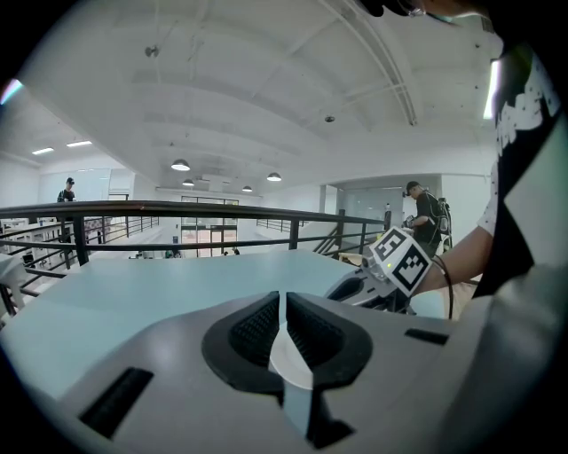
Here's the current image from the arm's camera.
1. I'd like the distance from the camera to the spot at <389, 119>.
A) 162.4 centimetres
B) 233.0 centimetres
B
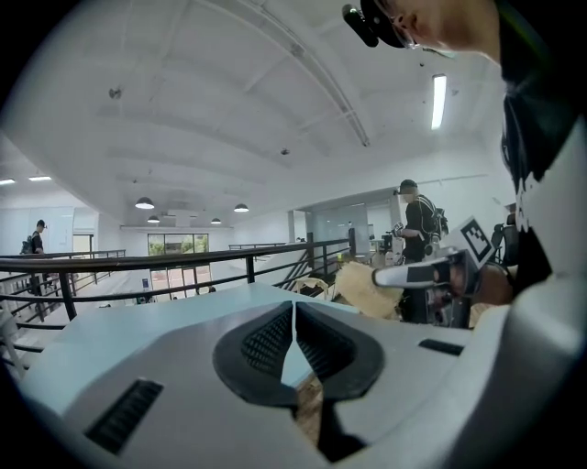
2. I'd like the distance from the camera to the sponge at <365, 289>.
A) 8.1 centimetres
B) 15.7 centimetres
B
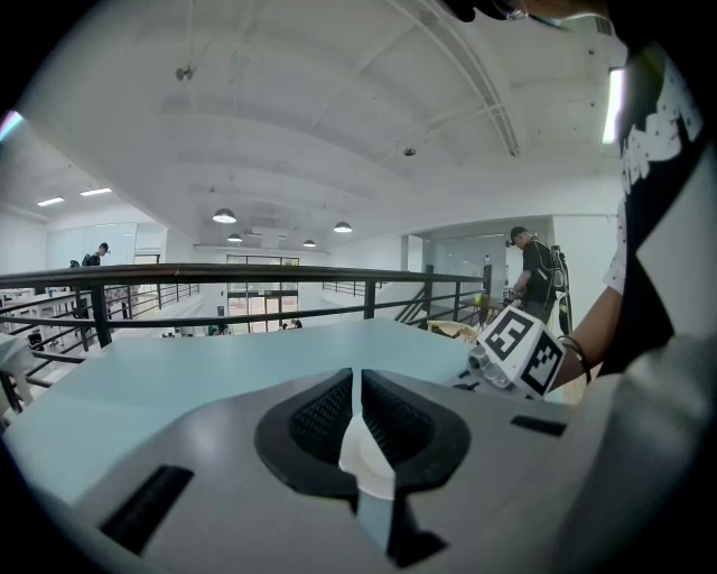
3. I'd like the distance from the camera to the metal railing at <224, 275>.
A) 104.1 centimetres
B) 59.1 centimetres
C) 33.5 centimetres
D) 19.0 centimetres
B
